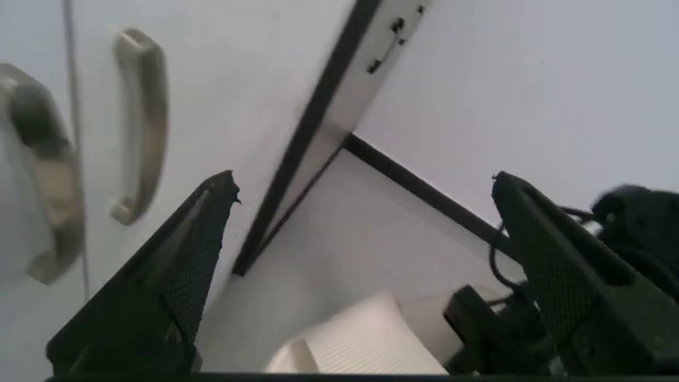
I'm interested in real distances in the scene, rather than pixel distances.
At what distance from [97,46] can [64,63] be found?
1.7cm

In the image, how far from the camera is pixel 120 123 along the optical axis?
178 millimetres

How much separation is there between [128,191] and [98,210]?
0.93 inches

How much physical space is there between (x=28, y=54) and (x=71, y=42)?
18 millimetres

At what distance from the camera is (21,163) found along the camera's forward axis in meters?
0.132

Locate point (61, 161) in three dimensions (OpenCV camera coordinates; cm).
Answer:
(-12.2, -1.4, 15.0)

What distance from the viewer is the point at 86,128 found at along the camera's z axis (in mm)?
158

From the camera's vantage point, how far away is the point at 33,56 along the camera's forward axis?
122 millimetres

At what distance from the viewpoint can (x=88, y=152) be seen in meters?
0.164

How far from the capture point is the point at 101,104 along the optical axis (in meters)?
0.161

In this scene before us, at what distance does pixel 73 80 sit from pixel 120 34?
0.032 meters

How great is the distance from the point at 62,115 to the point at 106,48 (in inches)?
1.41

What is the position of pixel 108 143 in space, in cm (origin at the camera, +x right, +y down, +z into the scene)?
(-11.8, -2.6, 17.5)

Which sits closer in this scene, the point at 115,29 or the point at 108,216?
the point at 115,29

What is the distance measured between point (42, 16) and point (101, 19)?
2.7 centimetres

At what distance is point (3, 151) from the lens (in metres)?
0.124

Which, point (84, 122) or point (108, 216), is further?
point (108, 216)

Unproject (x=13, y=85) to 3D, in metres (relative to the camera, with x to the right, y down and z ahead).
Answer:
(-0.113, -0.038, 0.118)

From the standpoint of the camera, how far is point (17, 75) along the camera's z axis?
11.9 centimetres

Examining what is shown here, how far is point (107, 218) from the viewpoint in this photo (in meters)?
0.201
